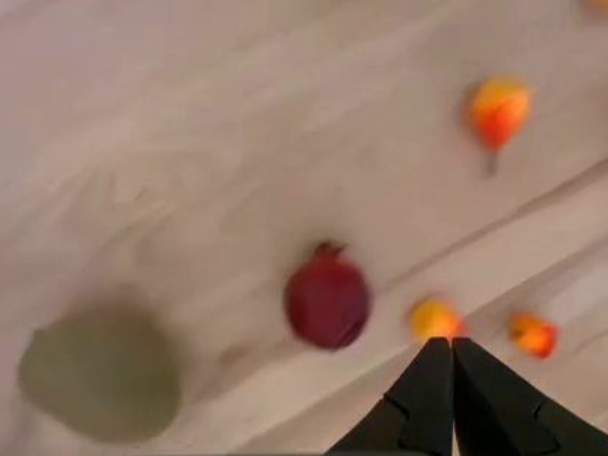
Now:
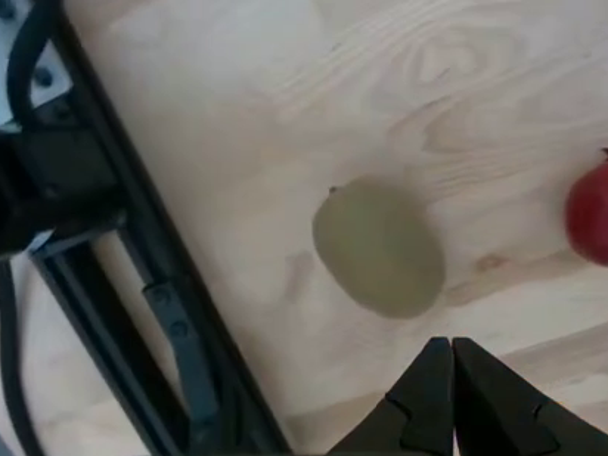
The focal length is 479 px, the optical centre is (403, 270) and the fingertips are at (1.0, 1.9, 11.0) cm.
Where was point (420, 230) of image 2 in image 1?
[151, 342]
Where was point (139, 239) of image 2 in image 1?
out of view
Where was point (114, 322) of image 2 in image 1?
out of view
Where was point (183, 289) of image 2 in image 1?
out of view
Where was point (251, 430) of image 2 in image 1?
out of view
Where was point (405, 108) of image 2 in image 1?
[108, 230]
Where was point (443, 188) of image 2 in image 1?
[171, 296]
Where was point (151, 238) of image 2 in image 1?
out of view
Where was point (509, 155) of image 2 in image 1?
[229, 258]
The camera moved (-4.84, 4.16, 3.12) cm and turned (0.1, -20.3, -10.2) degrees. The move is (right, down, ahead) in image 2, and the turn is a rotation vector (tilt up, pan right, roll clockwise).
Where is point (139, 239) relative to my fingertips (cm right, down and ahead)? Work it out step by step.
Same point in image 1: out of view, so can't triangulate
Depth: about 24.0 cm
Right of the camera: about -13.4 cm
Down from the camera: about -1.6 cm
From the fingertips = (right, down, depth) - fingertips = (-13.4, -1.6, 24.0) - (1.0, 1.9, 11.0) = (-14.4, -3.5, 13.0) cm
Would the fingertips close on that exact spot? no
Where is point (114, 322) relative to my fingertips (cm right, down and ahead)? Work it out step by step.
Same point in image 1: out of view, so can't triangulate
Depth: about 26.2 cm
Right of the camera: about -16.0 cm
Down from the camera: about 2.9 cm
From the fingertips = (right, down, depth) - fingertips = (-16.0, 2.9, 26.2) - (1.0, 1.9, 11.0) = (-17.0, 1.0, 15.2) cm
Would the fingertips close on that exact spot? no
